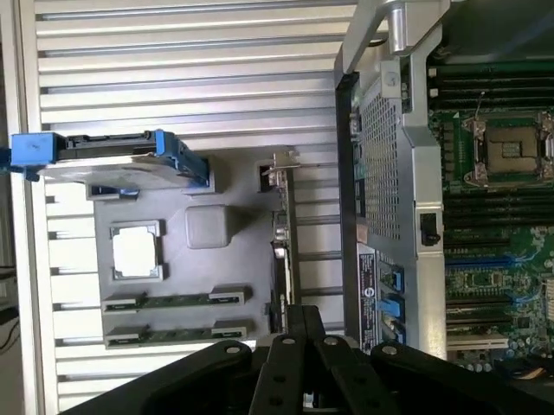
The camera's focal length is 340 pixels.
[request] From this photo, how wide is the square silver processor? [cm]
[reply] 4.7 cm
